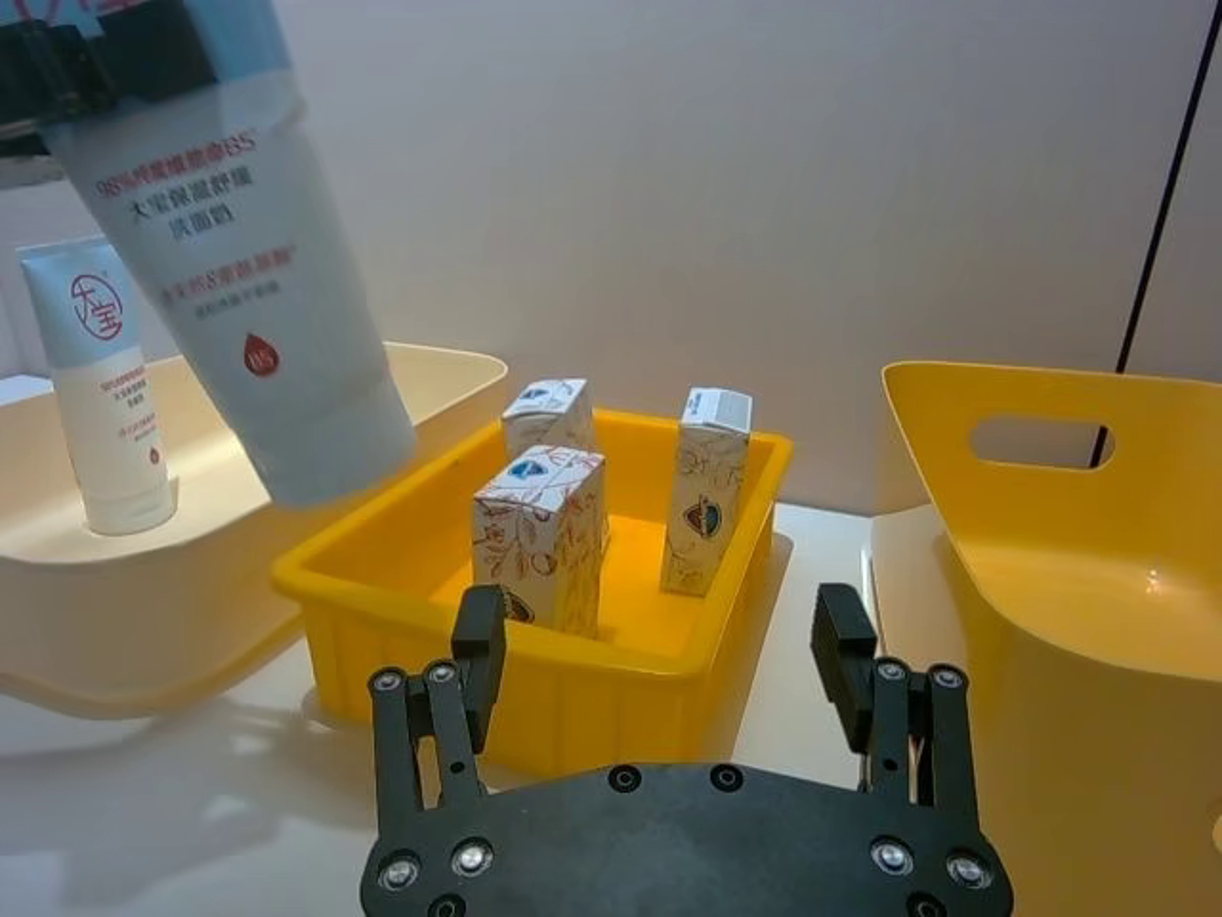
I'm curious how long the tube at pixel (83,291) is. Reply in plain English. The estimated length of the tube at pixel (83,291) is 17.4 centimeters.
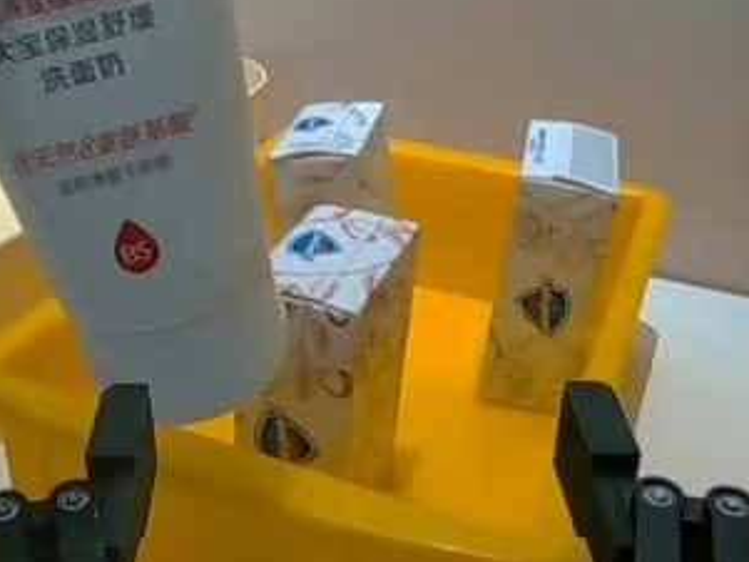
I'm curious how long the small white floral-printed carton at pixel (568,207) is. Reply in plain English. The estimated length of the small white floral-printed carton at pixel (568,207) is 11.0 centimeters.
